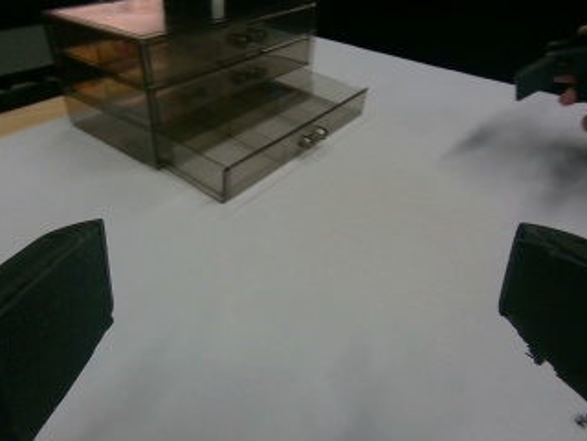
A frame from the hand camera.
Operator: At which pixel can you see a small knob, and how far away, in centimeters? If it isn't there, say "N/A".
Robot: <316, 136>, 37.7 cm
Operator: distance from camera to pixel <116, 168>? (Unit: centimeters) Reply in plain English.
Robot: The distance from the camera to pixel <116, 168> is 33.5 cm.
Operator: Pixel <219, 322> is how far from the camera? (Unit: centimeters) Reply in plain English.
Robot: Looking through the camera, pixel <219, 322> is about 22.4 cm away.
